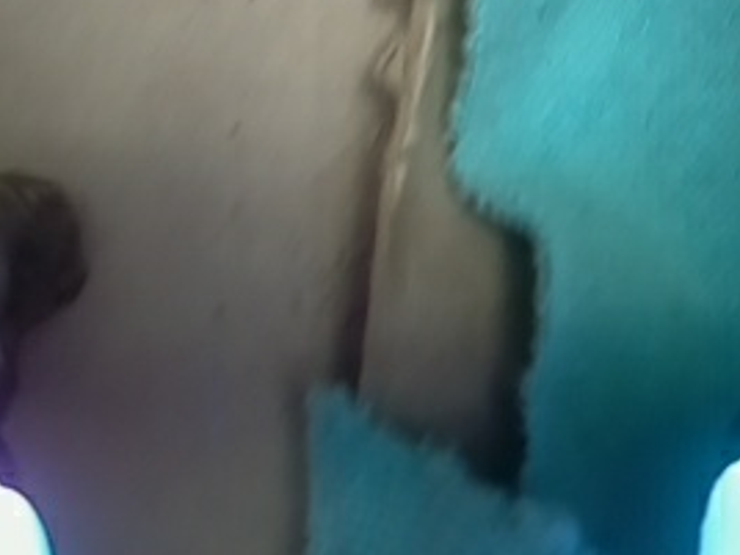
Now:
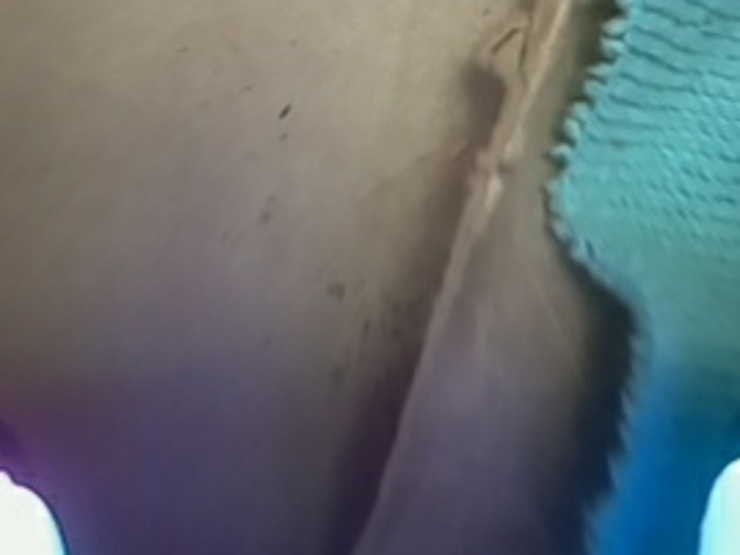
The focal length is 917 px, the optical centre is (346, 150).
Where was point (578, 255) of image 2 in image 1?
[479, 208]
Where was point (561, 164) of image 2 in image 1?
[451, 144]
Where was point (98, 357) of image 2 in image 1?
[129, 345]
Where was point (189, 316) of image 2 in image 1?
[191, 301]
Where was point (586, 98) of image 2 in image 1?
[461, 84]
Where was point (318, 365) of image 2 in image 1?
[297, 319]
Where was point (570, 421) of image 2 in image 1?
[493, 325]
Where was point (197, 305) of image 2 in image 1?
[196, 291]
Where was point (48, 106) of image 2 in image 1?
[55, 164]
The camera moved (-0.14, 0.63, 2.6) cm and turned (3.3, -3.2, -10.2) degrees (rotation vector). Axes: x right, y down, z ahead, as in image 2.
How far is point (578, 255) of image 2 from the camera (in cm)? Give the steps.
Match in image 1: (479, 208)
Lens distortion: small
Without the rotation = (479, 208) rotated by (-3.3, 3.2, 10.2) degrees = (515, 289)
Shift in x = 515 - 578 = -63 px
Pixels from centre = 515 - 346 = 169 px
Depth = (focal length × move right - pixels from centre × move ahead) / shift = (917 × (-0.14) - 169 × 2.6) / (-63) = (-128.38 - 439.4) / (-63) = -567.78 / (-63) = 9.0 cm
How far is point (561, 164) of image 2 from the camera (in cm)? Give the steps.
Match in image 1: (451, 144)
Lens distortion: small
Without the rotation = (451, 144) rotated by (-3.3, 3.2, 10.2) degrees = (498, 220)
Shift in x = 498 - 561 = -63 px
Pixels from centre = 498 - 346 = 152 px
Depth = (focal length × move right - pixels from centre × move ahead) / shift = (917 × (-0.14) - 152 × 2.6) / (-63) = (-128.38 - 395.2) / (-63) = -523.58 / (-63) = 8.3 cm
